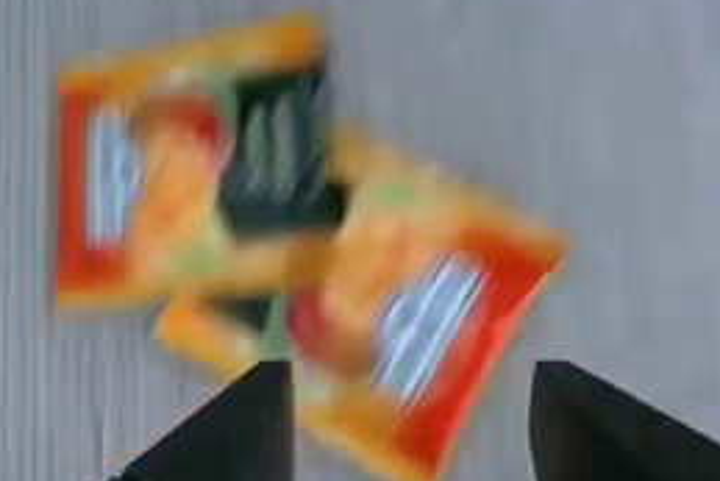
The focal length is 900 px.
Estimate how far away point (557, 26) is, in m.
0.210
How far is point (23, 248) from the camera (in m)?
0.237
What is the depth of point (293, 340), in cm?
21.0
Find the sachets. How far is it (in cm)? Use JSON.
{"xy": [290, 251], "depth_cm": 21.3}
